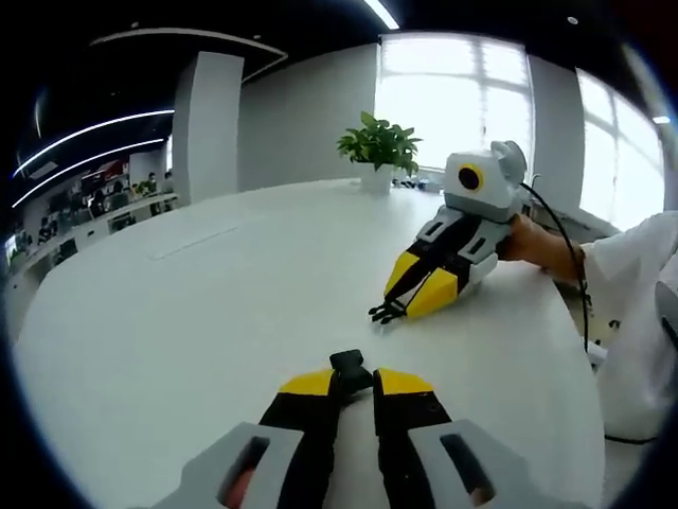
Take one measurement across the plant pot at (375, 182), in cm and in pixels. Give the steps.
Actual size ≈ 13.1 cm
Edge pixels: (361, 179), (391, 179)
Apparent size = 391 − 361 = 30 px
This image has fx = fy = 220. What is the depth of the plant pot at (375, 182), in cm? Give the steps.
Distance = focal length × actual size / apparent size = 220 × 13.1 / 30 = 96.1 cm
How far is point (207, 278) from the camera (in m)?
0.236
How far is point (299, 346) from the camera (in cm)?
15.6
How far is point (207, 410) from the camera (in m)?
0.094
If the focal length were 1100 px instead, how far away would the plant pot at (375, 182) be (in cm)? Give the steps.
Distance = focal length × actual size / apparent size = 1100 × 13.1 / 30 = 480.3 cm
